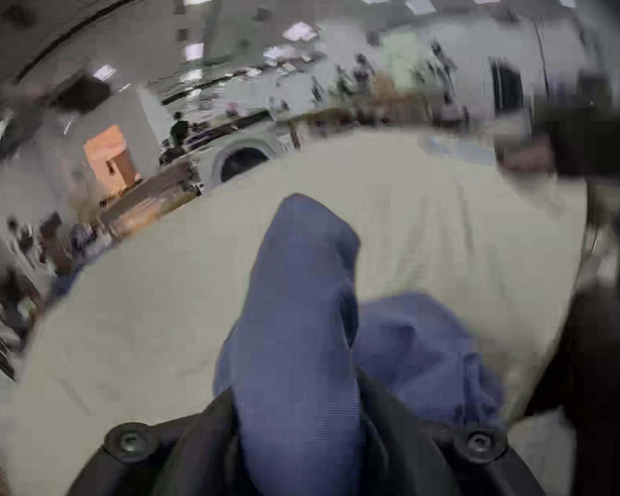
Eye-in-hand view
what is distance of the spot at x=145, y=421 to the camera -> 173 mm
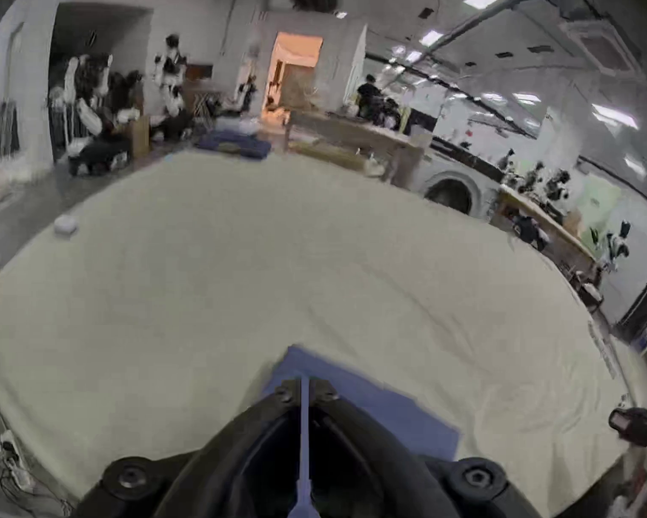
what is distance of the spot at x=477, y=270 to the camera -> 580 mm
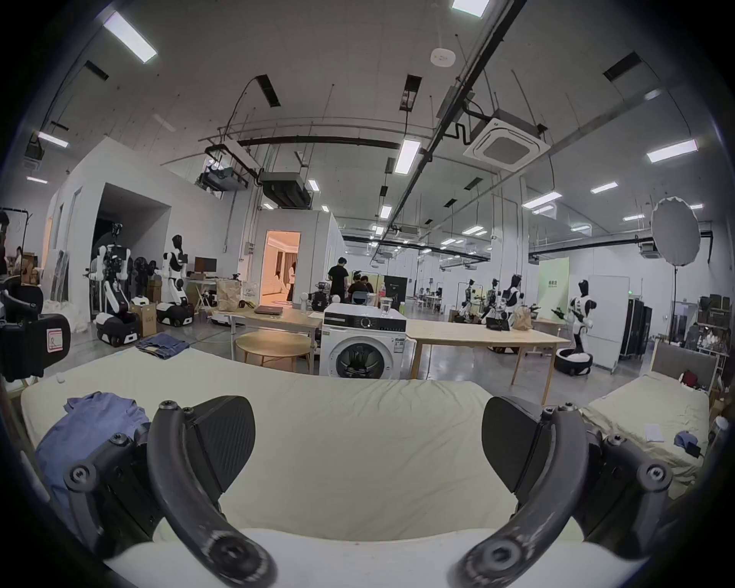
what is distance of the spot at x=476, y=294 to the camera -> 6184 mm
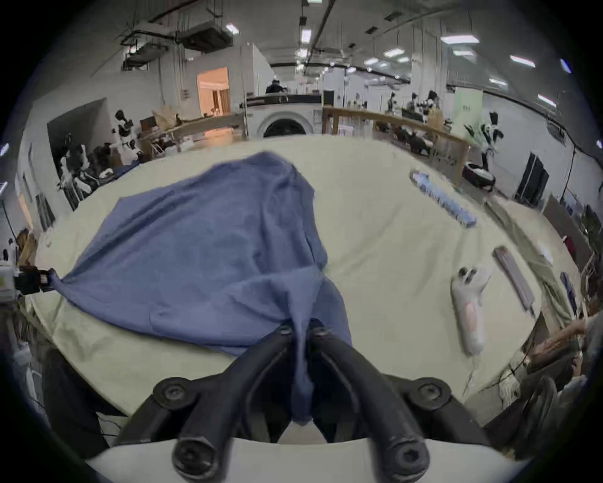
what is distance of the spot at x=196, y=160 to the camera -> 643 mm
